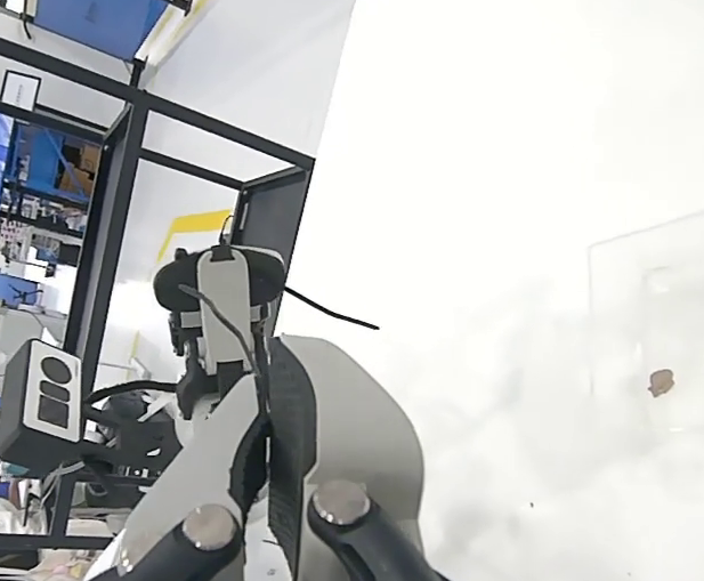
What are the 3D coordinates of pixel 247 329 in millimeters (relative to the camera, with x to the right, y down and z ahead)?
(-47, 17, 240)

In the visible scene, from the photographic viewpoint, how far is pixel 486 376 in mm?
373

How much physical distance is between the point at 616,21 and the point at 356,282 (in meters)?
0.276

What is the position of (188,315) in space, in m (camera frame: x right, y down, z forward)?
(-0.080, 0.012, 0.261)

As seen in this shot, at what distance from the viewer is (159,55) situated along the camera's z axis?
4313 mm

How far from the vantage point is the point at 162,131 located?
346.2 centimetres

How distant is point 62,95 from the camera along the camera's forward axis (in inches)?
126.91

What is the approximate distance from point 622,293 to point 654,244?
2.9cm

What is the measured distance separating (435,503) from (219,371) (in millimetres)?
216

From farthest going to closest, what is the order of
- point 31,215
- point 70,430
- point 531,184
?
point 31,215
point 531,184
point 70,430

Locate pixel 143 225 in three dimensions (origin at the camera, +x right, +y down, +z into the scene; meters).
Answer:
(-1.403, -0.435, 3.577)

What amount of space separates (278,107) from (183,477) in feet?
7.765

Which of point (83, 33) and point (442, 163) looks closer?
point (442, 163)

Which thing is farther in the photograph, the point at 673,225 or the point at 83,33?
the point at 83,33

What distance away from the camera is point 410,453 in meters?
0.091

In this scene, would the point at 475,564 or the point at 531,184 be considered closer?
the point at 475,564

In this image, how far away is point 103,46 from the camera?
4.144m

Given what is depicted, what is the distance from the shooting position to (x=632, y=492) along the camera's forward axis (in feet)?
0.923

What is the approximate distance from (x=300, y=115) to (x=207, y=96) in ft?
4.306

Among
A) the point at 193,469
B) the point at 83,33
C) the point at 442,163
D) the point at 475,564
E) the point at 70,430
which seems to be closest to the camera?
the point at 193,469

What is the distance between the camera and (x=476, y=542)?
1.143 ft

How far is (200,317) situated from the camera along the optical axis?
0.865 ft

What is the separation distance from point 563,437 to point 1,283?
4.145m
